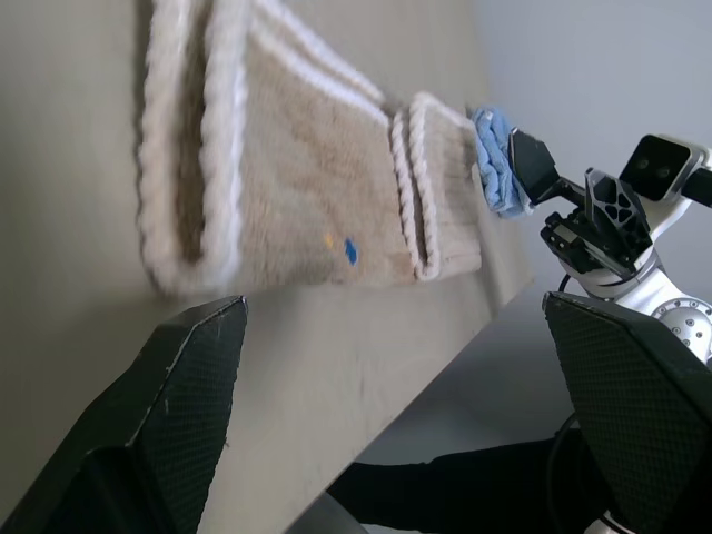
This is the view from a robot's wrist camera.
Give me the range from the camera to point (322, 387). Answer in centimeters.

16.6 cm.

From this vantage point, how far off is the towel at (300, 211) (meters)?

0.161 m.

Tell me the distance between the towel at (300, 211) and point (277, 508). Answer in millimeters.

99 mm.

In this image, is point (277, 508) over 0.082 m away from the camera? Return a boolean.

True

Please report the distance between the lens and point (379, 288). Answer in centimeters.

22.1 cm.

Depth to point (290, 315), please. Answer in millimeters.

153 mm.

